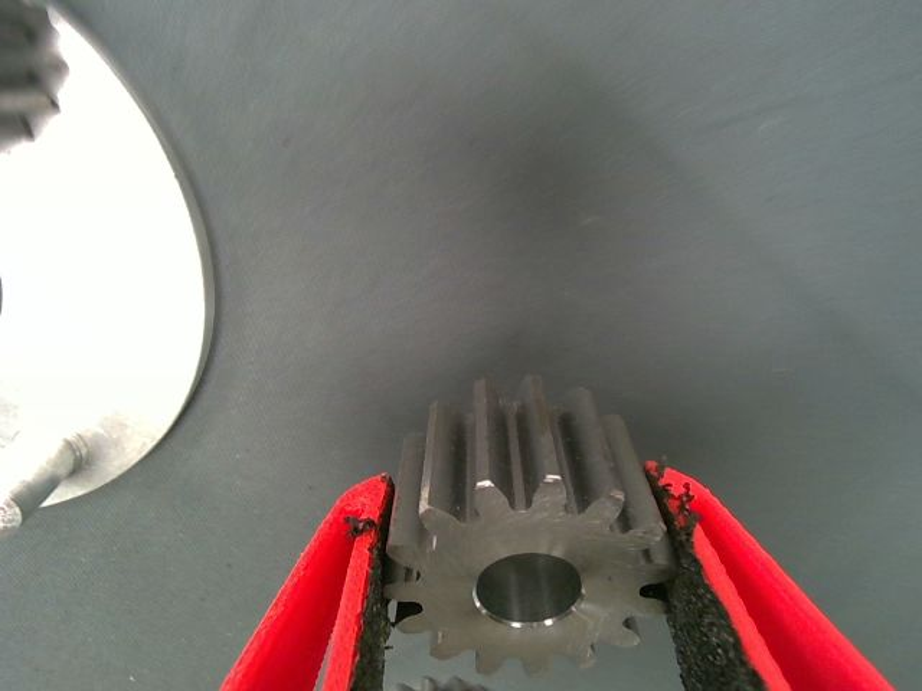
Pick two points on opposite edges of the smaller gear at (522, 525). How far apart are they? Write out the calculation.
Physical size ≈ 3.7 cm
Edge pixels: (391, 525), (663, 525)
Size in the image = 663 - 391 = 272 px
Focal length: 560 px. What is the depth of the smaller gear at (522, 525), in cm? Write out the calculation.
Depth = focal length · physical size / size in the image = 560 · 3.7 / 272 = 7.6 cm
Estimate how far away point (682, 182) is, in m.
0.136
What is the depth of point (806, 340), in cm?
15.5
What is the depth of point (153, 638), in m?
0.185
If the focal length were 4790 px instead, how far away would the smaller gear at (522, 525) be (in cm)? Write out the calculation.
Depth = focal length · physical size / size in the image = 4790 · 3.7 / 272 = 65.2 cm
